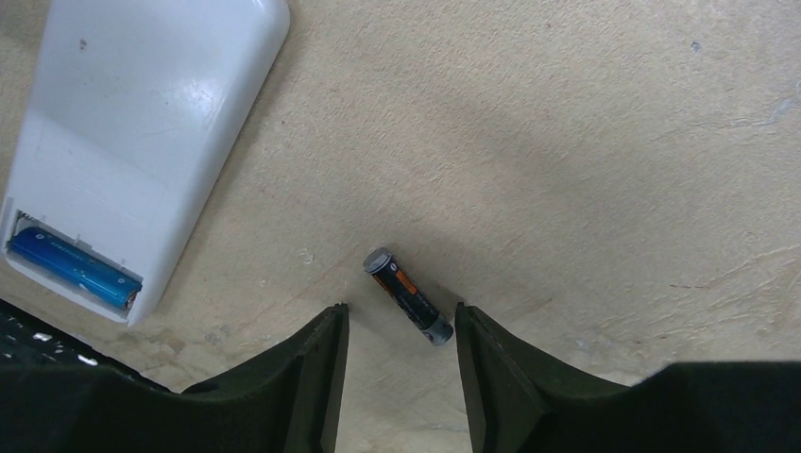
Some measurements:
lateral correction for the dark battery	Right: 2 mm.
